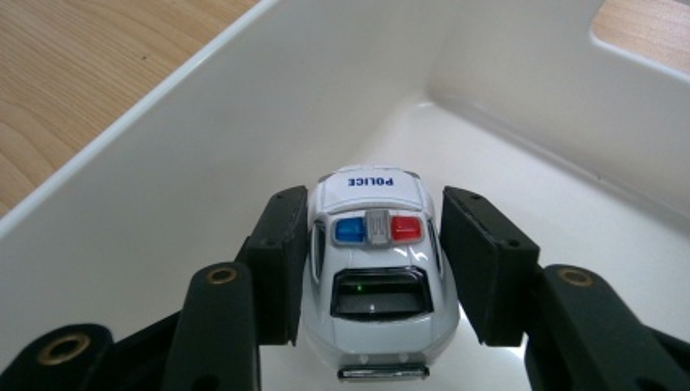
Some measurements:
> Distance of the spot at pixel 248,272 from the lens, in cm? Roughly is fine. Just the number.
7
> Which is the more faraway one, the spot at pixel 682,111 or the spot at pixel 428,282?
spot at pixel 682,111
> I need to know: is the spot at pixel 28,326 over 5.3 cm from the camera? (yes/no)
yes
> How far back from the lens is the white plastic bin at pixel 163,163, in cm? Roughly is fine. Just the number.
9
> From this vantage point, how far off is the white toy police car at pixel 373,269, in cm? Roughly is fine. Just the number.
8
